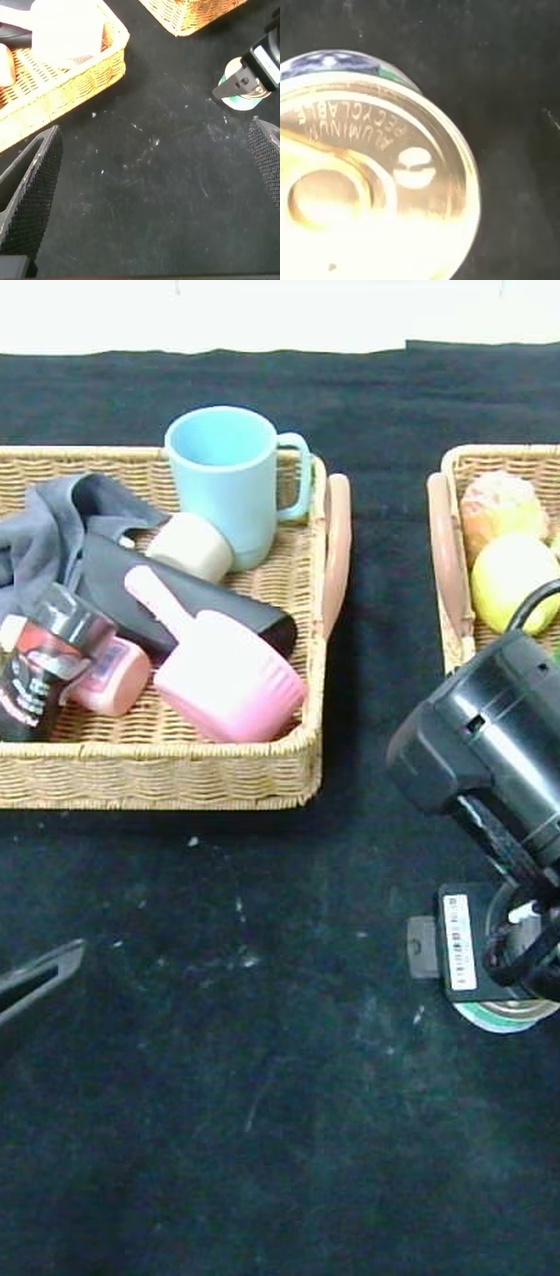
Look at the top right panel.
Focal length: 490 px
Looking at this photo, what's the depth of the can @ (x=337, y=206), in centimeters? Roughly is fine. It's 10 cm away.
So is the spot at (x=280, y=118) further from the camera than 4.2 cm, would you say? Yep.
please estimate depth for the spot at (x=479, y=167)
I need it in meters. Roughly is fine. Roughly 0.15 m.
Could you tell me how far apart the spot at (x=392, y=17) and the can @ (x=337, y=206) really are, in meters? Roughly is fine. About 0.05 m apart.
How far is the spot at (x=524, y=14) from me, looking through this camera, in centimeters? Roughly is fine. Somewhere near 14 cm.
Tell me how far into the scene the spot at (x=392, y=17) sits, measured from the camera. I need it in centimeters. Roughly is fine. Approximately 13 cm.
